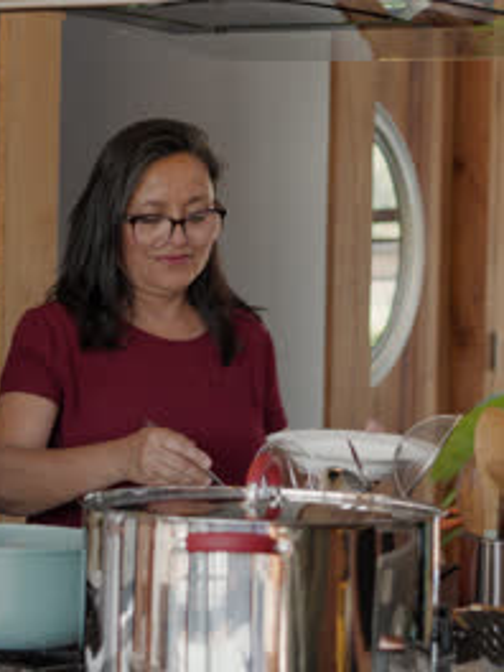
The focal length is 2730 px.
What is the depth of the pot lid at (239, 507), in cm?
274.7
